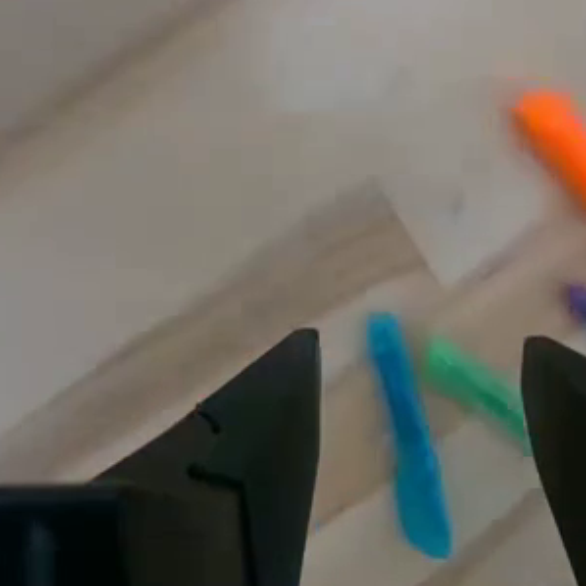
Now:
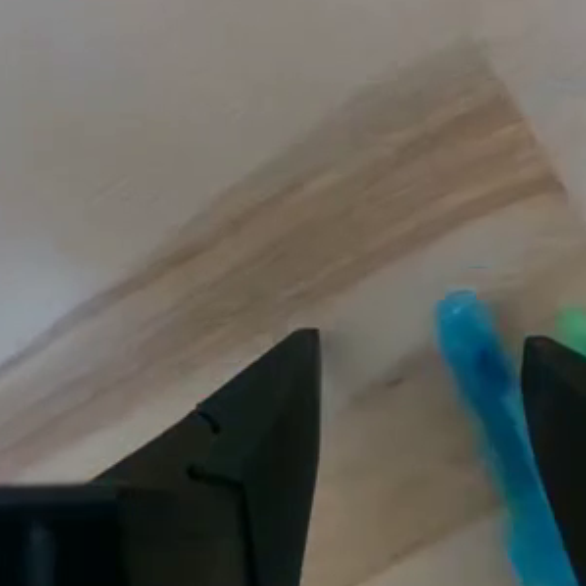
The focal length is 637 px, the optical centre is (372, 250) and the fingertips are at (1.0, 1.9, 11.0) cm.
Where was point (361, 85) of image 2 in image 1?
[313, 206]
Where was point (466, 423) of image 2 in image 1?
[377, 408]
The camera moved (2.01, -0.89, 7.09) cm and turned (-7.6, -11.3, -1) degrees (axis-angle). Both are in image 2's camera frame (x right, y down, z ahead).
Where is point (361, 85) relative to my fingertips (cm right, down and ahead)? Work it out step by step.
Match in image 1: (313, 206)
Lens distortion: small
Without the rotation = (313, 206) rotated by (7.6, 11.3, 1) degrees = (441, 119)
Shift in x = 441 - 361 = 80 px
Pixels from centre = 441 - 372 = 69 px
Depth = (focal length · move right - pixels from centre · move ahead) / shift = (637 · 2.01 - 69 · 7.09) / 80 = (1280.37 - 489.21) / 80 = 791.16 / 80 = 9.9 cm
Right of the camera = (x - centre x) · depth / focal length = (361 - 372) · 9.9 / 637 = -0.2 cm
Down from the camera = (y - centre y) · depth / focal length = (85 - 250) · 9.9 / 637 = -2.6 cm
Offset = (right, down, depth) - fingertips = (-0.2, -2.6, 9.9) - (1.0, 1.9, 11.0) = (-1.2, -4.5, -1.1) cm
Between the fingers? no
